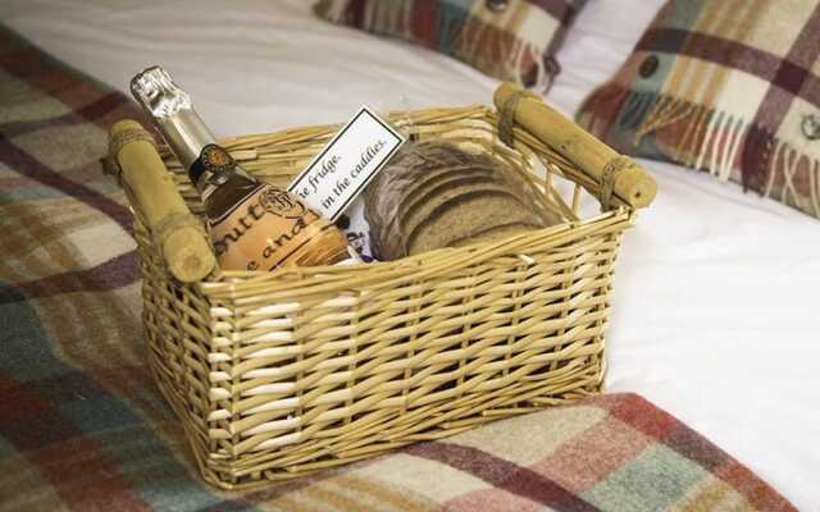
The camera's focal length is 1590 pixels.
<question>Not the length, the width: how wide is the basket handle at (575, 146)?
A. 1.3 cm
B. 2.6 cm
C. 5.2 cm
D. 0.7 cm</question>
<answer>B.</answer>
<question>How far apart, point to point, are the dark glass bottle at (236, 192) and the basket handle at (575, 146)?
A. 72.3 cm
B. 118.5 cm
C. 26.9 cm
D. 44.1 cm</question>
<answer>C.</answer>
